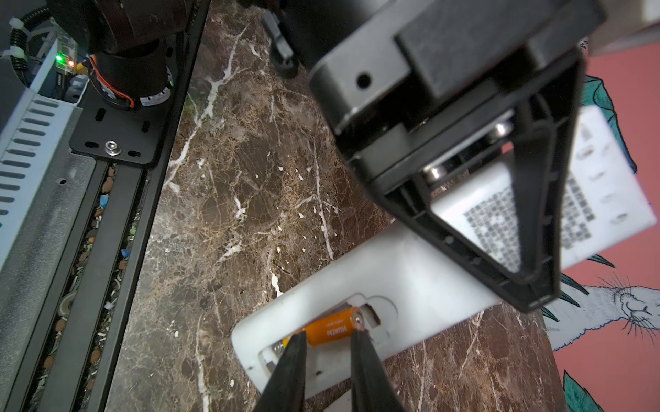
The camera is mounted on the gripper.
Asked to hand over the right-hand one of the two as seen in the picture, which would you give, the white remote control at x=393, y=271 or the black rail at x=107, y=250?
The white remote control
Could the gripper sweep through the whole right half of the photo and hit the black rail at x=107, y=250?
No
